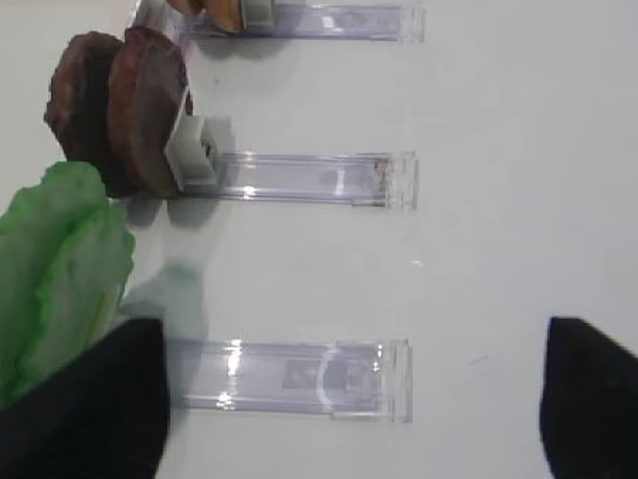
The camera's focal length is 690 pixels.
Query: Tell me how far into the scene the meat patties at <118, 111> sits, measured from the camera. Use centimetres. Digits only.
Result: 25.7
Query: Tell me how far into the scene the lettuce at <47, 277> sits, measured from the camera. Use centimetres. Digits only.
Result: 20.1
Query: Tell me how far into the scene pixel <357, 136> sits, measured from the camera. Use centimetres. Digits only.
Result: 32.0
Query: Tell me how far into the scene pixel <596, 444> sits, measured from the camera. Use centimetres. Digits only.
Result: 9.9
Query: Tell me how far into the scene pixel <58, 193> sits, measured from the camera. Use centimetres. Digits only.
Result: 20.9
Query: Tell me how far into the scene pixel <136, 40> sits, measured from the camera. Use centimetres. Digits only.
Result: 26.1
